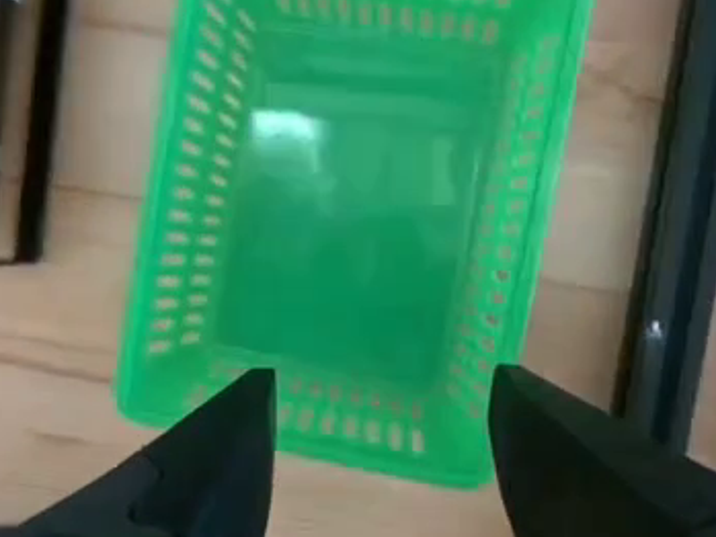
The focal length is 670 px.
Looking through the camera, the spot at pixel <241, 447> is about 7.4 cm away.
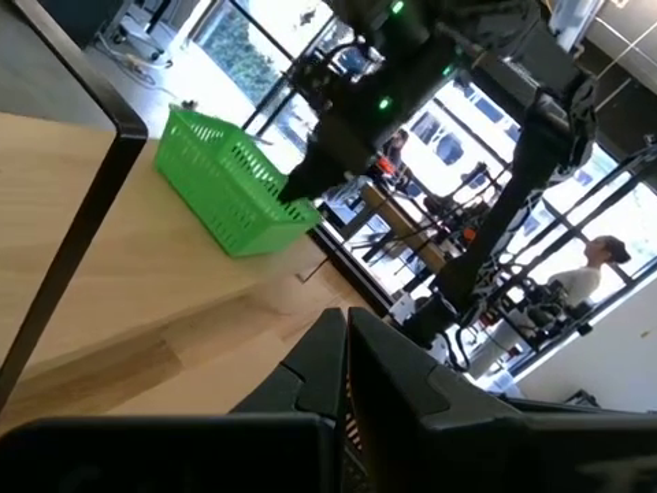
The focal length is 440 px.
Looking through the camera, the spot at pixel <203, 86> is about 363.3 cm away.
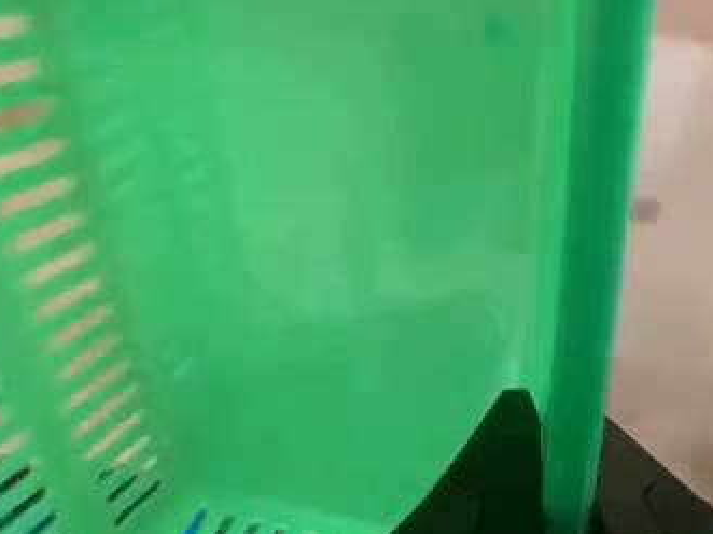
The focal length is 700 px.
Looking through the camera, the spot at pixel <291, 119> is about 17.6 cm away.
